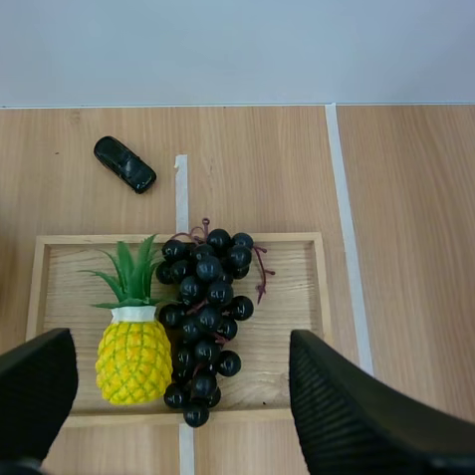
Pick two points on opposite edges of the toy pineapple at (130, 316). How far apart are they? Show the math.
Physical size ≈ 12.2 cm
Endpoints: (125, 244), (136, 403)
Size in the image = sqrt((136 - 125)^2 + (403 - 244)^2) = 159 px
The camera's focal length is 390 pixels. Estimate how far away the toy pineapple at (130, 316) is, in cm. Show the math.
Distance from the camera = focal length * physical size / size in the image = 390 * 12.2 / 159 = 29.9 cm
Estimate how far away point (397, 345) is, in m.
0.36
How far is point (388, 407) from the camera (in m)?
0.07
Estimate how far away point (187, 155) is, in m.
0.41
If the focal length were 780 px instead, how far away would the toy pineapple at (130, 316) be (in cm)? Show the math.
Distance from the camera = focal length * physical size / size in the image = 780 * 12.2 / 159 = 59.8 cm
